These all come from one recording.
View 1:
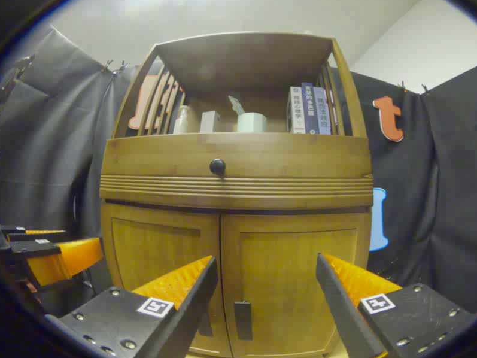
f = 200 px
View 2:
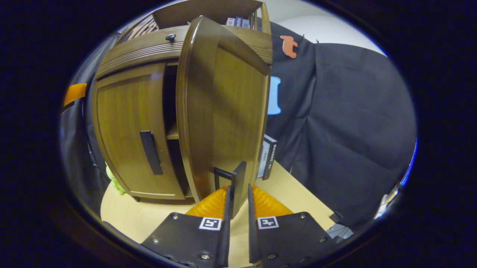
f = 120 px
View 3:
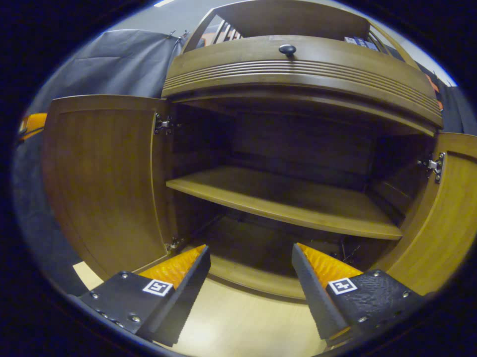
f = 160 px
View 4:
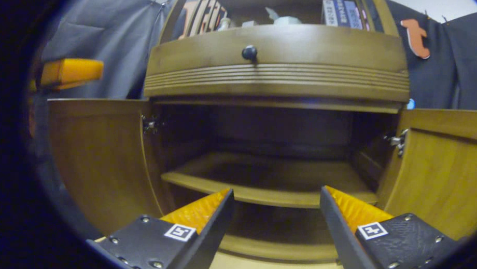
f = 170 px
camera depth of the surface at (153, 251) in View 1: 336 millimeters
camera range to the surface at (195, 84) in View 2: 96 millimeters
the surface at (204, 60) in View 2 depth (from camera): 92 millimeters
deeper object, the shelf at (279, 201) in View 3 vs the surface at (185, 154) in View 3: the surface at (185, 154) in View 3
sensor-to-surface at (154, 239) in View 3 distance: 340 millimeters
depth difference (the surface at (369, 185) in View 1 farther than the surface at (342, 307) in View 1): 219 millimeters
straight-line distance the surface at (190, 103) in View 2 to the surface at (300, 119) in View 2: 795 millimeters
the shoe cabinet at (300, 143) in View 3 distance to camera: 435 millimeters
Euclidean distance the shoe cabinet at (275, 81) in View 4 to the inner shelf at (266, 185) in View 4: 240 millimeters
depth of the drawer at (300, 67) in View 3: 152 millimeters
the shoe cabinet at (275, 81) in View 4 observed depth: 222 millimeters
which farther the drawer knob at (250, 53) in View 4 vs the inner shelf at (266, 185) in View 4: the inner shelf
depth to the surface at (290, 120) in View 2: 747 millimeters
